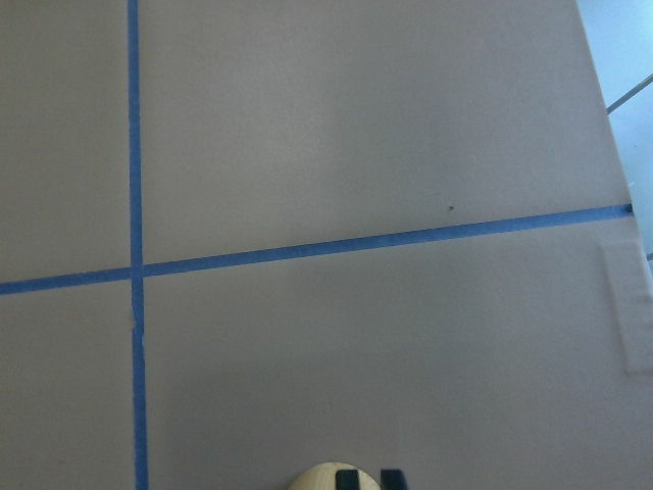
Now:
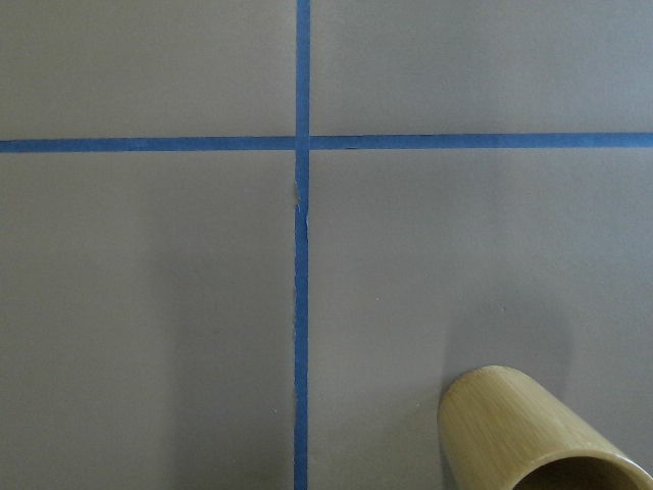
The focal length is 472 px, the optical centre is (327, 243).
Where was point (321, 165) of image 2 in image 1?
[155, 291]
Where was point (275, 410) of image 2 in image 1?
out of view
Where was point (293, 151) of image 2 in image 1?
[129, 280]
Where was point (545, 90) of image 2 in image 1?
[341, 203]
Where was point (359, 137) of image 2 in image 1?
[186, 261]
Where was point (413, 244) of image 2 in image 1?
[241, 352]
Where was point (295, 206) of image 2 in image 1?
[131, 330]
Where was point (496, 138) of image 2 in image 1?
[304, 248]
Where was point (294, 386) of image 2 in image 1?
out of view
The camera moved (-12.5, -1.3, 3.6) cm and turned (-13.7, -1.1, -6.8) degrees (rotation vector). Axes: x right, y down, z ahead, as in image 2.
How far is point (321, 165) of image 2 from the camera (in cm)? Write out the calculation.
Same point in image 1: (155, 291)
Lens distortion: small
Without the rotation = (155, 291) rotated by (13.7, 1.1, 6.8) degrees = (166, 158)
Parallax in x = 166 − 321 = -155 px
Pixels from centre = 166 − 327 = -161 px
Depth = (focal length × move right − pixels from centre × move ahead) / parallax = (472 × (-12.5) − (-161) × 3.6) / (-155) = (-5900 − (-579.6)) / (-155) = -5320.4 / (-155) = 34.3 cm
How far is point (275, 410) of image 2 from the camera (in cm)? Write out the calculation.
Same point in image 1: out of view, so can't triangulate
Estimated depth ≈ 34.5 cm
